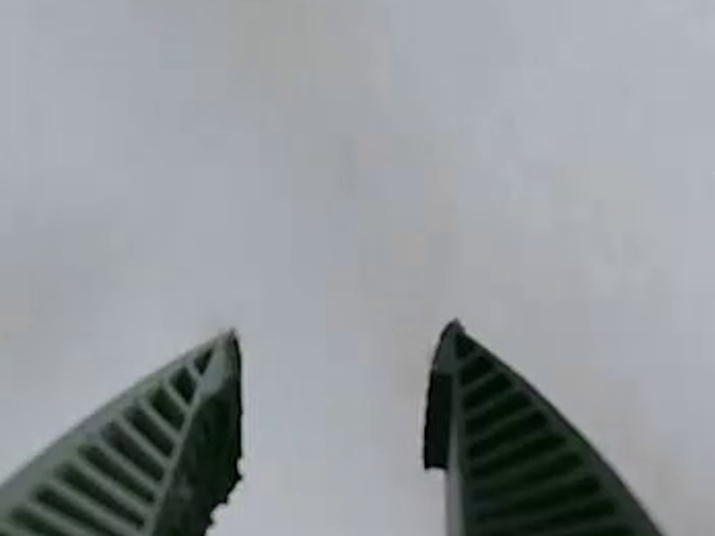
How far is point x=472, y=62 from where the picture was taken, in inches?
9.0
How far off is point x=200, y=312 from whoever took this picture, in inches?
9.7
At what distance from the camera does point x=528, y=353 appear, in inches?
9.1
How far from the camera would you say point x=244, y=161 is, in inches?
9.5
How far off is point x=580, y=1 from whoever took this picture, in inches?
8.8
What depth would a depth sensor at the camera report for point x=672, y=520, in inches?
9.0
